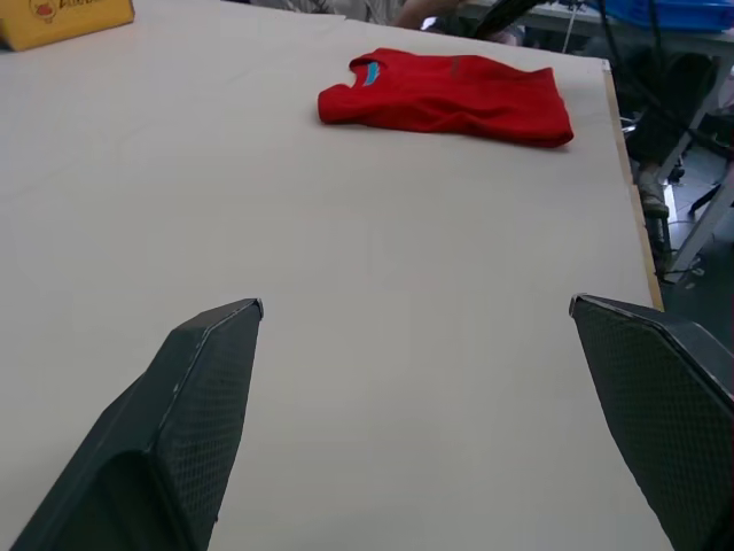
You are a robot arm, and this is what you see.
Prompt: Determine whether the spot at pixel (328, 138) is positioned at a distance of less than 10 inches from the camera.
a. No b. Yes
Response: a.

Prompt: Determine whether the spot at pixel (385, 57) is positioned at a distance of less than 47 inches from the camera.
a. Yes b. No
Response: a.

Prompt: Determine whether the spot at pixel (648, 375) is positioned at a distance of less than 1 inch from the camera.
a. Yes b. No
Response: b.

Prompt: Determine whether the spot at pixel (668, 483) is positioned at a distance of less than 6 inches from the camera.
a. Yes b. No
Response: a.

